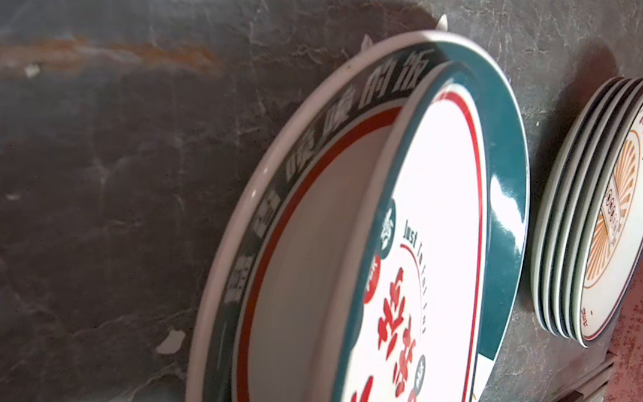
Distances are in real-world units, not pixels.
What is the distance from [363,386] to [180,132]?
0.337ft

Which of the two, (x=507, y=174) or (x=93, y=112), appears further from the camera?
(x=507, y=174)

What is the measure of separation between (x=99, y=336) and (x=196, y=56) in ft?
0.243

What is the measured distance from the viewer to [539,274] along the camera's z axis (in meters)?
0.274

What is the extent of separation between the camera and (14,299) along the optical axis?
0.282 ft

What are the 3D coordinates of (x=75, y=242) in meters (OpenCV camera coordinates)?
(-0.060, 0.010, 0.094)

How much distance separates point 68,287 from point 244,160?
5.8 cm

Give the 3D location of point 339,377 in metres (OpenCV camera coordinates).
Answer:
(0.003, 0.028, 0.065)

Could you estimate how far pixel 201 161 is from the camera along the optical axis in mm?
114

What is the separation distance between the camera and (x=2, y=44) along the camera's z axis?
0.262ft

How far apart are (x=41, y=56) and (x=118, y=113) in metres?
0.018

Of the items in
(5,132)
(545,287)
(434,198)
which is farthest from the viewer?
(545,287)

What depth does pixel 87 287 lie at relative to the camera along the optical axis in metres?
0.097

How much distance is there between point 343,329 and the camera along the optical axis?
0.221ft

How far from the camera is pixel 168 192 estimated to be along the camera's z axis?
4.26 inches

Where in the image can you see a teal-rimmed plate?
(281,259)

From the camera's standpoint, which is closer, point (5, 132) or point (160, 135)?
point (5, 132)

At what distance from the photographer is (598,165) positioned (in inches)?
10.02
